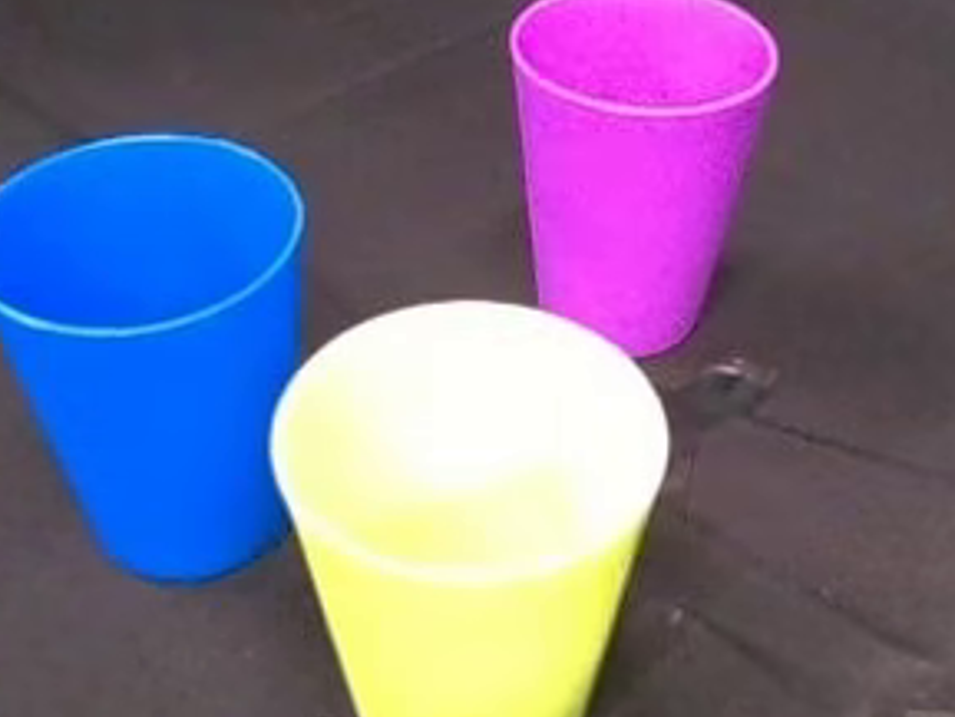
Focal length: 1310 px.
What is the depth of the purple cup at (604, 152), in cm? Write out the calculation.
Real span ≈ 5.5 cm
Edges: (519, 126), (734, 193)
Apparent span = √((734 − 519)² + (193 − 126)²) = 225 px
Depth = focal length × real span / apparent span = 1310 × 5.5 / 225 = 32.0 cm
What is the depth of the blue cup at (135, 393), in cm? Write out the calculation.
Real span ≈ 9.3 cm
Edges: (135, 137), (135, 573)
Apparent span = 573 − 137 = 436 px
Depth = focal length × real span / apparent span = 1310 × 9.3 / 436 = 27.9 cm
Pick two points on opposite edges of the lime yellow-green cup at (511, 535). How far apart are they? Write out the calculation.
Real span ≈ 5.7 cm
Edges: (322, 600), (660, 485)
Apparent span = √((660 − 322)² + (600 − 485)²) = 357 px
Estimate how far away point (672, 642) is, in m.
0.282
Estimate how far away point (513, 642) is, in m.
0.203
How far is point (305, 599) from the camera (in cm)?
28.5
